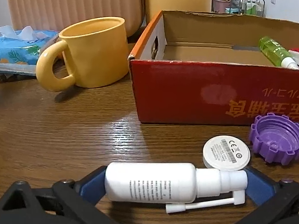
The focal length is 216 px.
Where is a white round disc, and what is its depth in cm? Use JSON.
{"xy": [226, 153], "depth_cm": 17.2}
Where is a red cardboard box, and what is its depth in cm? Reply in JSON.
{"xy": [236, 97], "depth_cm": 18.6}
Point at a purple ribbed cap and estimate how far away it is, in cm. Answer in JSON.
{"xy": [278, 138], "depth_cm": 18.1}
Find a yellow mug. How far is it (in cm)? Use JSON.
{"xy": [95, 51], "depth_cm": 24.2}
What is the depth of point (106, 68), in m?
0.263
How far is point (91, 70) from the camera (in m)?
0.257
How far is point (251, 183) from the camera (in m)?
0.127
